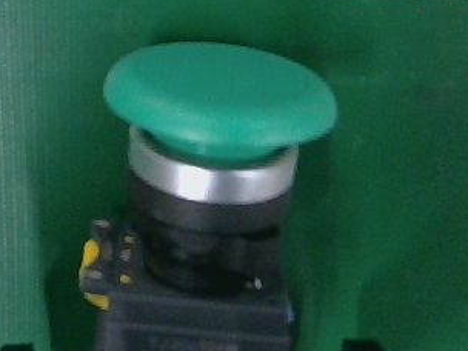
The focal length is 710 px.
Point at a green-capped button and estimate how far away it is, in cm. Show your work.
Pixel: (216, 102)
Edges: (108, 103), (334, 103)
Span in the image = 334 - 108 = 226 px
Real span ≈ 3.9 cm
Distance from the camera = focal length · real span / span in the image = 710 · 3.9 / 226 = 12.3 cm
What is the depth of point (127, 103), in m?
0.123
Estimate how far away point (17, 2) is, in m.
0.137
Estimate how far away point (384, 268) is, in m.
0.149
